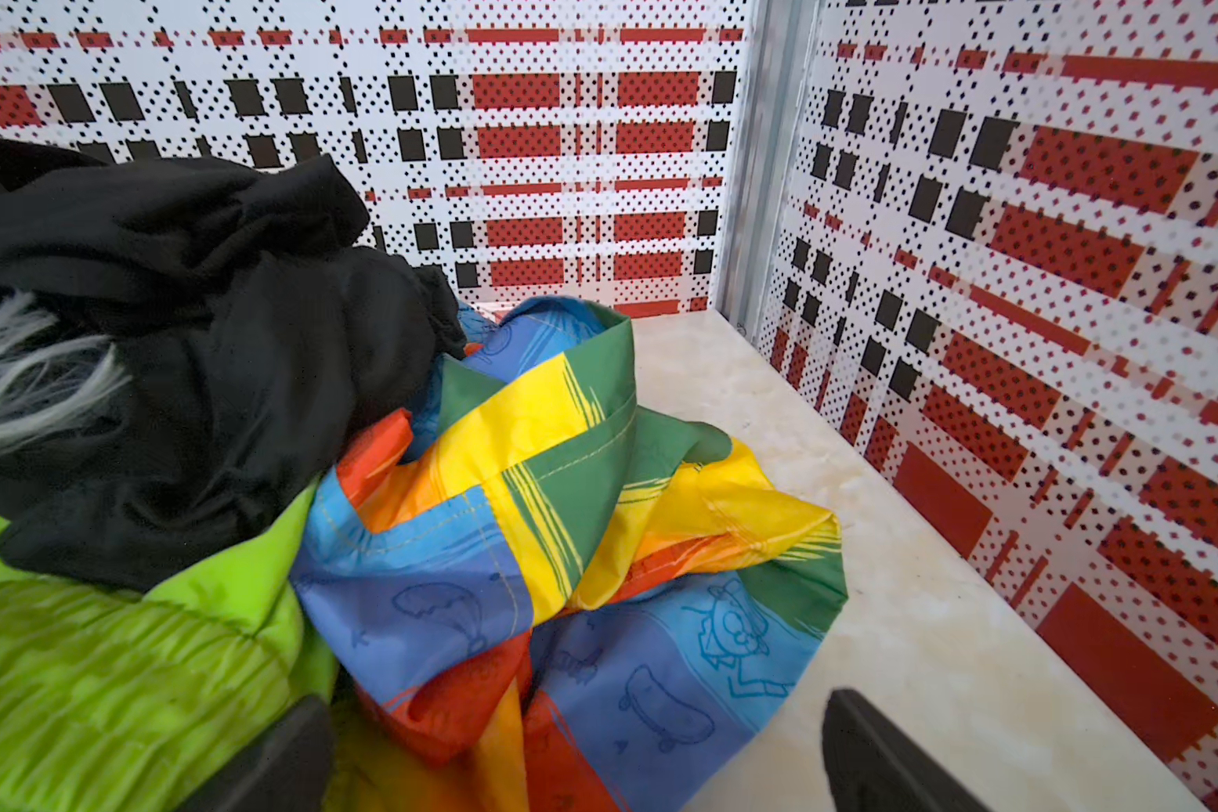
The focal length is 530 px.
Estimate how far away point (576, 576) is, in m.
0.169
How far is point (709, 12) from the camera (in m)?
0.404
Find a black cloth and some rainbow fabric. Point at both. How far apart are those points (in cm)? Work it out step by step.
Black cloth: at (279, 332), depth ≈ 15.1 cm
Rainbow fabric: at (514, 629), depth ≈ 15.5 cm
Offset across the image ≈ 10.5 cm
Depth offset = 15.5 − 15.1 = 0.4 cm
Total distance = √(offset across the image² + depth offset²) = √(10.5² + 0.4²) = 10.5 cm
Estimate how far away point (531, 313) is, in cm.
22.7
